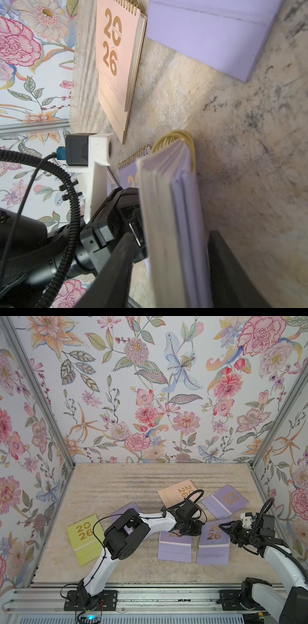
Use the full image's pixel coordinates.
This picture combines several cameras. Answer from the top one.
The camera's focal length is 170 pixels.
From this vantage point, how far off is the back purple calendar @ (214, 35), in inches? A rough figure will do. 5 inches
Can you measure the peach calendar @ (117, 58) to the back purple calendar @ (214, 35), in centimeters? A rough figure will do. 18 centimeters
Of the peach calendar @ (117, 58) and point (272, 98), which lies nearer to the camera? point (272, 98)
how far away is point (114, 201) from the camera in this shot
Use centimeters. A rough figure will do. 20 centimeters
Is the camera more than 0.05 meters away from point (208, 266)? yes
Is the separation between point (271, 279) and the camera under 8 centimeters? no
